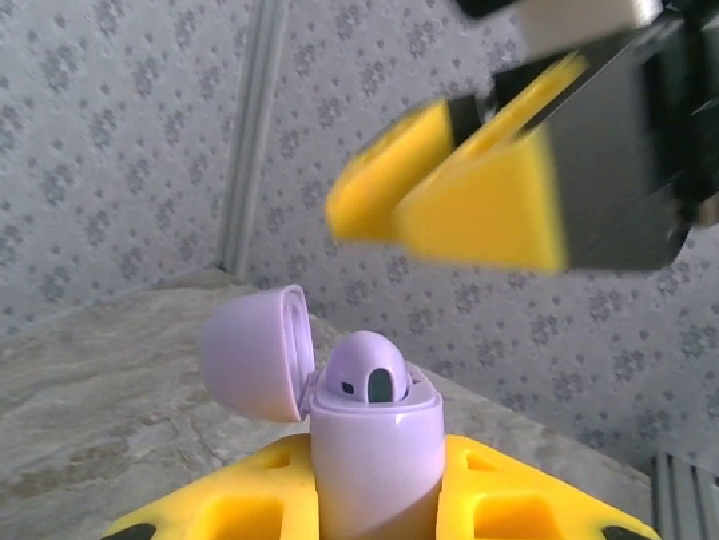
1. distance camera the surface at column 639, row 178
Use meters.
0.131 m
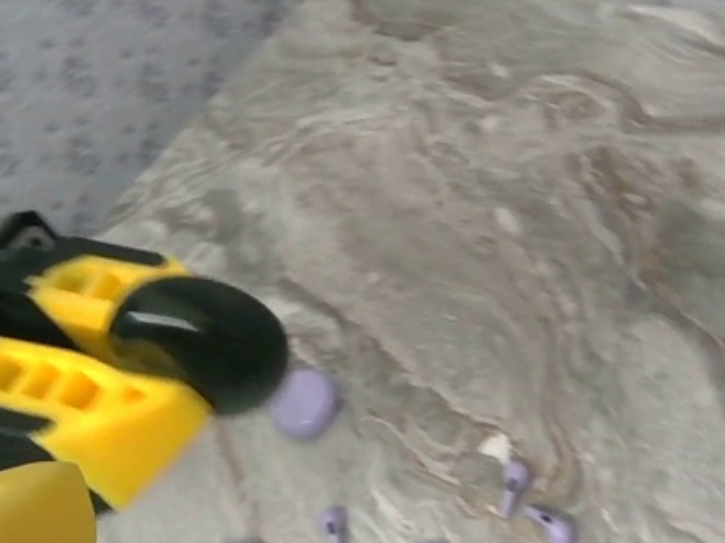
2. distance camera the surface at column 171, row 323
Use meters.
0.191 m
